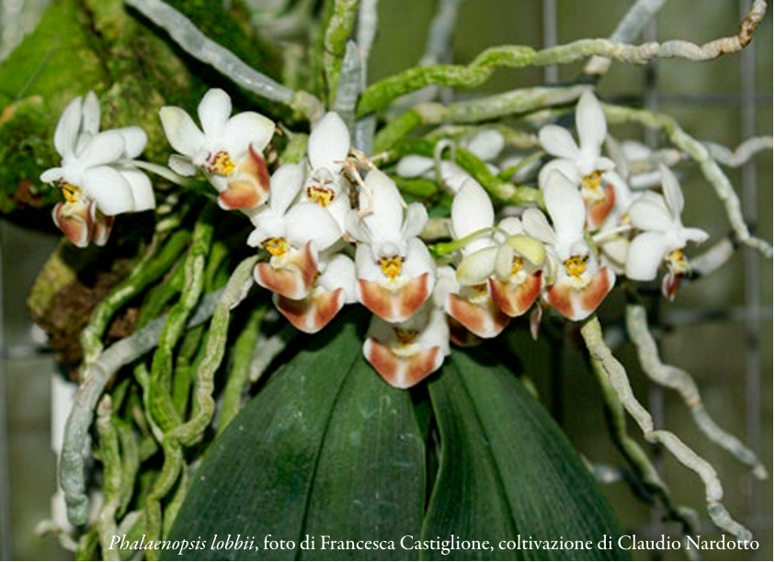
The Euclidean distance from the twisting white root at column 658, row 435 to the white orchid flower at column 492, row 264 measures 3.0 cm.
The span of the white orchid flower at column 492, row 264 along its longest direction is 2.0 cm.
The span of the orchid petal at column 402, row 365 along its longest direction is 1.1 cm.
